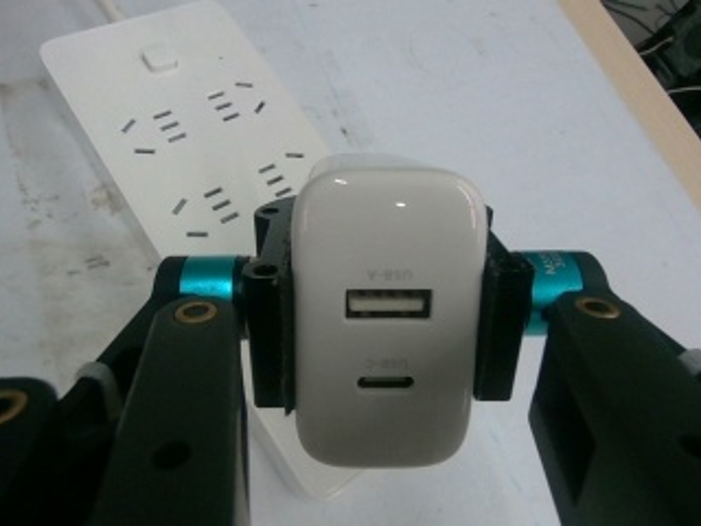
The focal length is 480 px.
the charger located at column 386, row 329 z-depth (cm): 8
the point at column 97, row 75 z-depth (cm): 19
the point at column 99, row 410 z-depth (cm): 7
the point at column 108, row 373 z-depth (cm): 7
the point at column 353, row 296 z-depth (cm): 8
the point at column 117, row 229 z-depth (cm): 20
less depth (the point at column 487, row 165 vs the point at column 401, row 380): point at column 401, row 380
